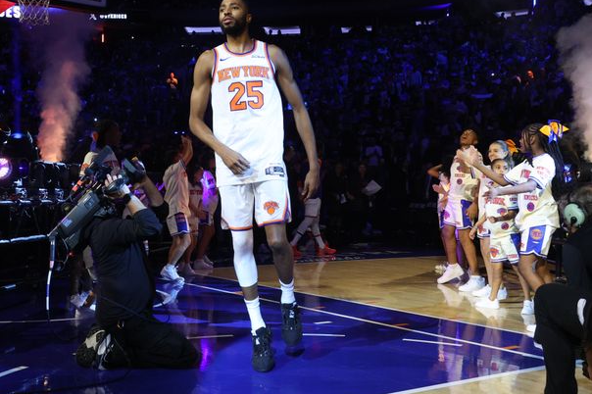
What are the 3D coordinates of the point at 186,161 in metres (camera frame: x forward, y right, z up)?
(9.69, -1.53, 0.50)

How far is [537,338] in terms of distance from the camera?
11.4 feet

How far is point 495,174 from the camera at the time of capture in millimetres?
7014

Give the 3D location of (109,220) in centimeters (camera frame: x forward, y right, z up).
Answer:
(485, -132, -16)

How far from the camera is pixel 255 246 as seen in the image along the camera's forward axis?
13.7 metres

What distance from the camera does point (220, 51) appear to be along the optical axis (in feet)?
16.0

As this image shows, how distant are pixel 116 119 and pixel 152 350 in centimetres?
1628

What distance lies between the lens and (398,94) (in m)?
19.1

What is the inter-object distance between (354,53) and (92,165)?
1840cm

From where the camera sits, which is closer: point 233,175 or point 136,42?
point 233,175

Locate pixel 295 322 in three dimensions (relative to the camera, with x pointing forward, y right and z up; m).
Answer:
(5.02, 0.00, -0.91)

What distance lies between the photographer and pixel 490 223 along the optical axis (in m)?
7.36

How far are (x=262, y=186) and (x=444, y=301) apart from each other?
3.73 metres

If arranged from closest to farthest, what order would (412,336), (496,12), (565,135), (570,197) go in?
(570,197), (412,336), (565,135), (496,12)

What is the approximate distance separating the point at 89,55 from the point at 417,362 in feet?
67.4

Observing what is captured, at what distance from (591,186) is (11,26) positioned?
22.1 meters

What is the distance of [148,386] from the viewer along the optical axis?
4.17 m

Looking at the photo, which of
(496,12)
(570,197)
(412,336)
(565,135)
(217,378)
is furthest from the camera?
(496,12)

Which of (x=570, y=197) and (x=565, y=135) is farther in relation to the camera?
(x=565, y=135)

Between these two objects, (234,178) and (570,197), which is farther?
(234,178)

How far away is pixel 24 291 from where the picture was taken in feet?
26.7

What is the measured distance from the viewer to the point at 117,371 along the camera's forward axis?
179 inches

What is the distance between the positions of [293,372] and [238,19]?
2417mm
